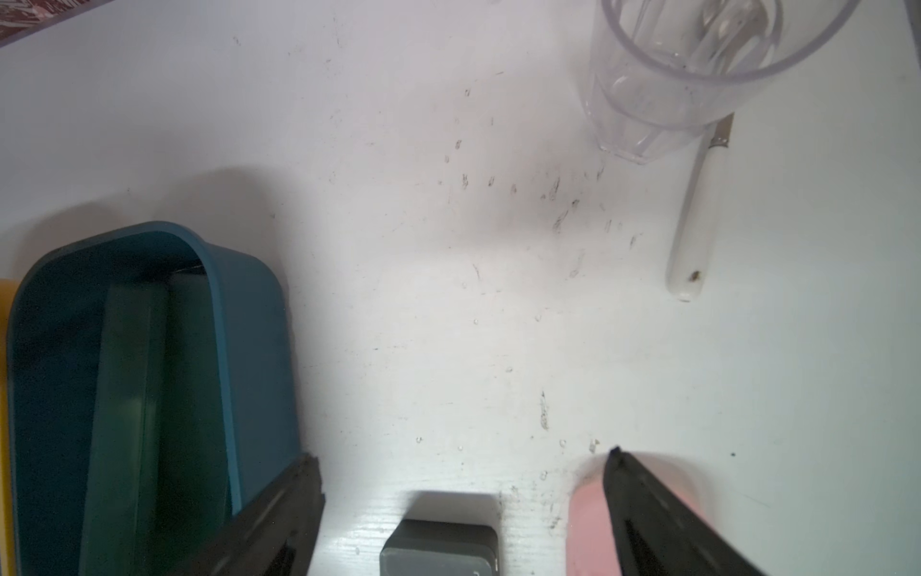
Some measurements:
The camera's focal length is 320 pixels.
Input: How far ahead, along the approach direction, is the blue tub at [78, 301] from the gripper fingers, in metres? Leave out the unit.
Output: 0.13
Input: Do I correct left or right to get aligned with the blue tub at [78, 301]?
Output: left
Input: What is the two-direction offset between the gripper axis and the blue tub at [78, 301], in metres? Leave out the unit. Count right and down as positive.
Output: [-0.27, 0.02]
